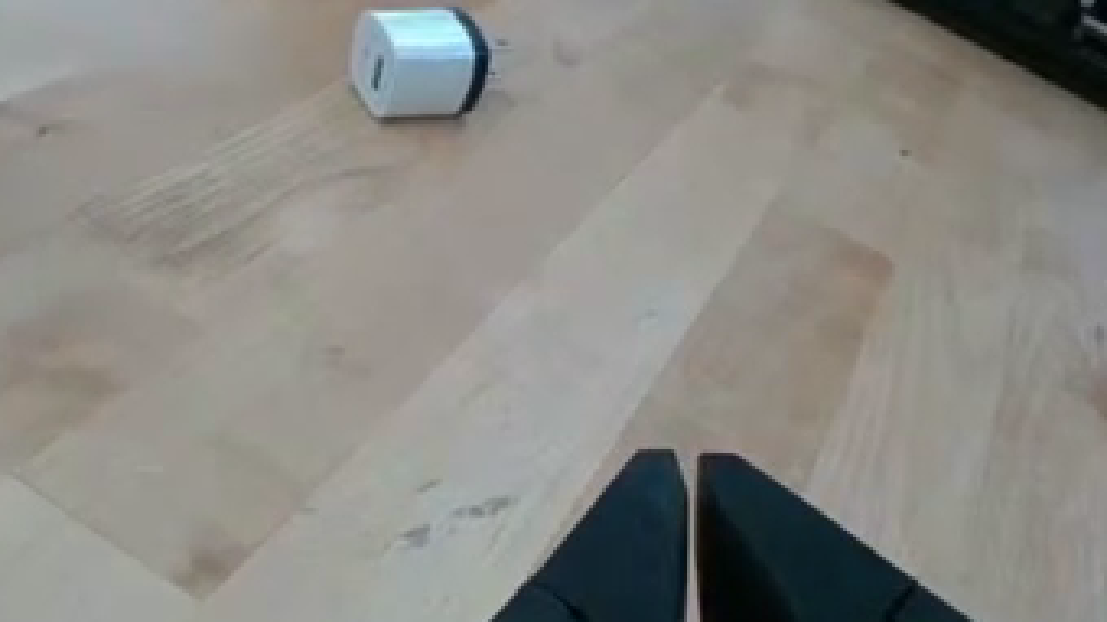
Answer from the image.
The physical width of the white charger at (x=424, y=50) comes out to 44 mm.
